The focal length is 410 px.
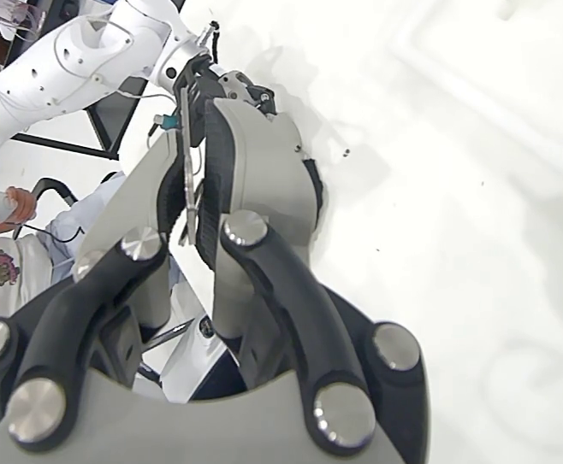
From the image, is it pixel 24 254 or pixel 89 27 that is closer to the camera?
pixel 89 27

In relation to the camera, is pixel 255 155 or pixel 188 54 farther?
pixel 188 54

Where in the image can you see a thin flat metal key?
(189, 196)

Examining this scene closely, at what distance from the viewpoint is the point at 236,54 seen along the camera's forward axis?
582 millimetres

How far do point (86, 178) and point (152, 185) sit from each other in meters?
2.44

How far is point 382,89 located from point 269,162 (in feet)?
1.23

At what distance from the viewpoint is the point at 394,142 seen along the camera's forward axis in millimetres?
425

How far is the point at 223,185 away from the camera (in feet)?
0.34

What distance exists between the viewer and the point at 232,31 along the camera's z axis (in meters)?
0.59

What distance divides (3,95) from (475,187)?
51.1 cm

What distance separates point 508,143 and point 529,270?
0.330 ft

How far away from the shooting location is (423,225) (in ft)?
1.34

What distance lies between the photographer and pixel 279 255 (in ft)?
0.27

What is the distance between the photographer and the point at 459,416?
1.265 feet

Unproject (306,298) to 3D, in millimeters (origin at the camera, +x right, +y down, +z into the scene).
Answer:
(4, 12, 78)

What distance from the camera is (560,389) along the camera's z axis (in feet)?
1.12

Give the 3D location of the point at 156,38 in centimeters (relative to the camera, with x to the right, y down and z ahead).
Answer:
(-14.5, -22.1, 42.9)

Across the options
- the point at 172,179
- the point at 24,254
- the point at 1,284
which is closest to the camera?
the point at 172,179
